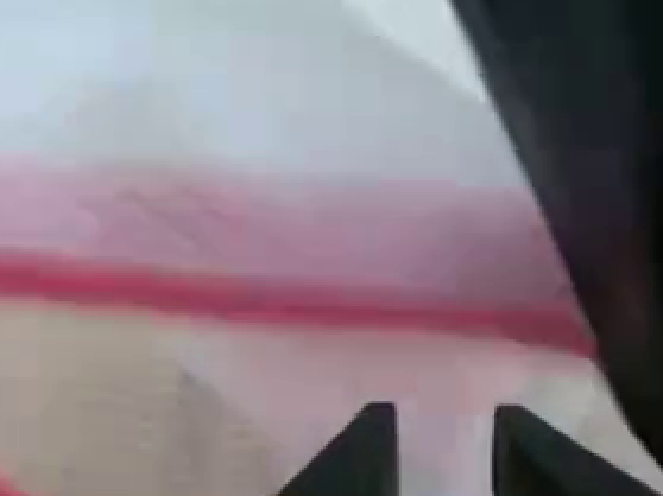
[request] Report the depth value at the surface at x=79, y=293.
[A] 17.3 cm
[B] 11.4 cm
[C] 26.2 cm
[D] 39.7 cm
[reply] A
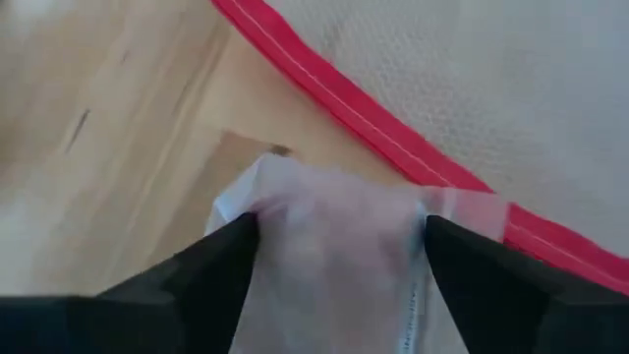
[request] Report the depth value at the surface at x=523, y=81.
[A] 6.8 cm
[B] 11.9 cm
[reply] B
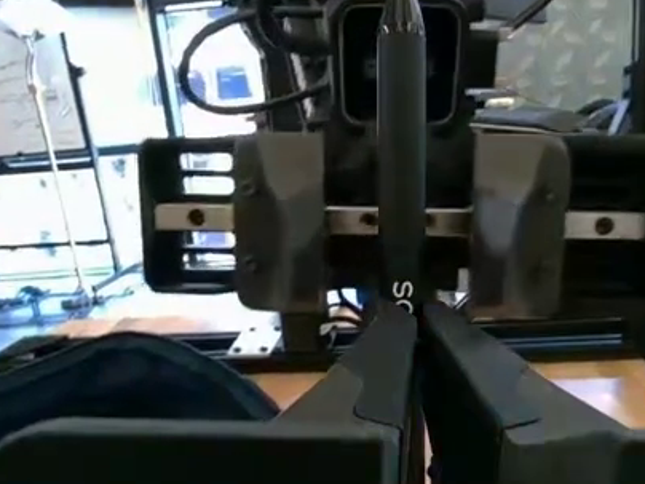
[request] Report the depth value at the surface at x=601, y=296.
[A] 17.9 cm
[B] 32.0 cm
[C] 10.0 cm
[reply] A
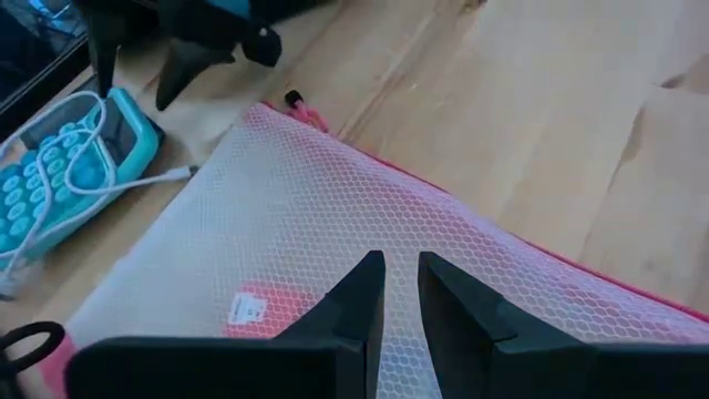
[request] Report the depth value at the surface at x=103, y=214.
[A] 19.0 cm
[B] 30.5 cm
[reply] B
